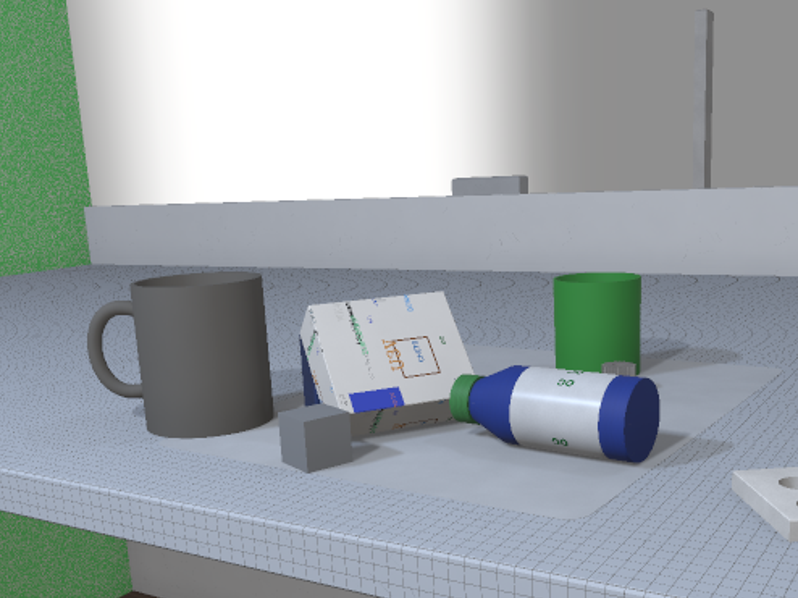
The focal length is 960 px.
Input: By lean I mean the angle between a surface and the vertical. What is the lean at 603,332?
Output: 1 degree
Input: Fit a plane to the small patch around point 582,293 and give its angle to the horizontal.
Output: 90 degrees
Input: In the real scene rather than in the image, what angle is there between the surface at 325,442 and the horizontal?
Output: 90 degrees
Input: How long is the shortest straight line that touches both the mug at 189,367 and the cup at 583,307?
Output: 22.2 cm
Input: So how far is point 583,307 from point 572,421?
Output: 20.7 cm
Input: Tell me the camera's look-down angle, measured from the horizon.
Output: 8 degrees
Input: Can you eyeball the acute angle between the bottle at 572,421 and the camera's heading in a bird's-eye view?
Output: 51 degrees
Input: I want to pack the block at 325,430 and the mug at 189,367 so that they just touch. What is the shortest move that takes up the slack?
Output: 7.9 cm
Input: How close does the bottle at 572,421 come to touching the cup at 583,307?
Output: 14.3 cm
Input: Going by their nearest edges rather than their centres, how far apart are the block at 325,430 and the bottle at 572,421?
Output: 6.6 cm
